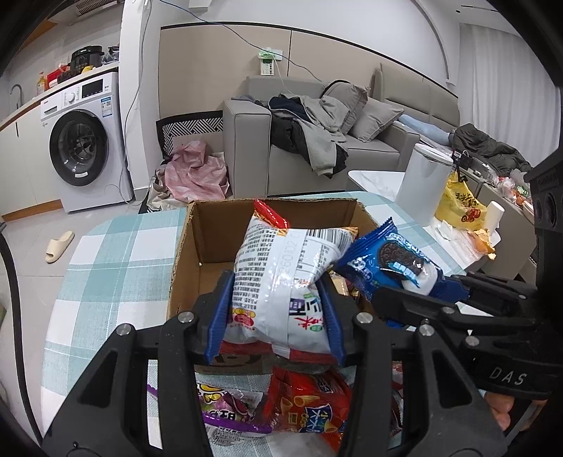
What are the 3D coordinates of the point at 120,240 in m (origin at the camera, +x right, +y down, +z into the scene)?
(-0.329, 0.040, 0.371)

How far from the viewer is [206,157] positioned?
1870 mm

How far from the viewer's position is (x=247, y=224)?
0.292m

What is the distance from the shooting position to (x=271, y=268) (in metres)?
0.103

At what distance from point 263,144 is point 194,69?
3.545 feet

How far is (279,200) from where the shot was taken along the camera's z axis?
28.1 centimetres

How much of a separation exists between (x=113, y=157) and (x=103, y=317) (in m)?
1.459

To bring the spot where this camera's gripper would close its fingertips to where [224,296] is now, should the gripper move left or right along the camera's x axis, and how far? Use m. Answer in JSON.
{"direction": "left", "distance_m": 0.023}

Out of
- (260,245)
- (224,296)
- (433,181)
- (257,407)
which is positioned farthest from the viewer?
(433,181)

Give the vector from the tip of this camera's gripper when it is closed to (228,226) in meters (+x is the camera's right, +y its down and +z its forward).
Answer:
(-0.064, -0.028, 0.157)

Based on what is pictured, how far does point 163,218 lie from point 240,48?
1823 millimetres

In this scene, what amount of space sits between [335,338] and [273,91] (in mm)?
1981

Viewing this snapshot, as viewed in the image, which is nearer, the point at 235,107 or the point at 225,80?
the point at 235,107

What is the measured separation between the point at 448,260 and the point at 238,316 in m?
0.514

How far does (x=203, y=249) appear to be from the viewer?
305 mm

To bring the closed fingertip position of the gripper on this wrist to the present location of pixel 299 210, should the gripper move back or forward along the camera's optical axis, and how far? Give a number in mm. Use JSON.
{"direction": "forward", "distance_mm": 162}

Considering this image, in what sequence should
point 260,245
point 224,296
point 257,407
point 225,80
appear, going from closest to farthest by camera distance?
point 224,296 → point 260,245 → point 257,407 → point 225,80

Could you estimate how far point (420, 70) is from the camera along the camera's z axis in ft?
6.308

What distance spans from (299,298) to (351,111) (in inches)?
72.25

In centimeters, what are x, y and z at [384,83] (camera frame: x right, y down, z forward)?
(121.2, -153.3, 182.6)

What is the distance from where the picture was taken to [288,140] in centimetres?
129.7

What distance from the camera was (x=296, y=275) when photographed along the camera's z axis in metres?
0.100

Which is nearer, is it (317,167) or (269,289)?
(269,289)

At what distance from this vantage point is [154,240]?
38.3 cm

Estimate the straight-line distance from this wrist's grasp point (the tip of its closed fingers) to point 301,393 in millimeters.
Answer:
111

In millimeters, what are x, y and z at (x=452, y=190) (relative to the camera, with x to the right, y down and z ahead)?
(828, -145, 756)

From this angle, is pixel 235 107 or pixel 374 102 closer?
pixel 235 107
